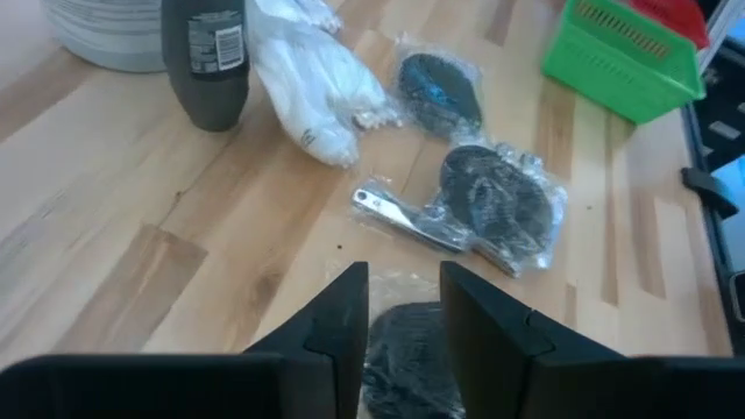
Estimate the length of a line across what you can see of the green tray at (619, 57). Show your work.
True size: about 14.5 cm
Edges: (558, 25), (695, 98)
Size in pixels = sqrt((695 - 558)^2 + (98 - 25)^2) = 155 px
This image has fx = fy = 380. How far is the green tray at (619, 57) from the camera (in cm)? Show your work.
Distance = focal length * true size / size in pixels = 380 * 14.5 / 155 = 35.5 cm
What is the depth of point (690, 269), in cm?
31.4
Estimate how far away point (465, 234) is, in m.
0.248
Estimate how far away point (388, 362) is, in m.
0.204
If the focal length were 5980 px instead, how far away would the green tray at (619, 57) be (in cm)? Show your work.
Distance = focal length * true size / size in pixels = 5980 * 14.5 / 155 = 559.4 cm
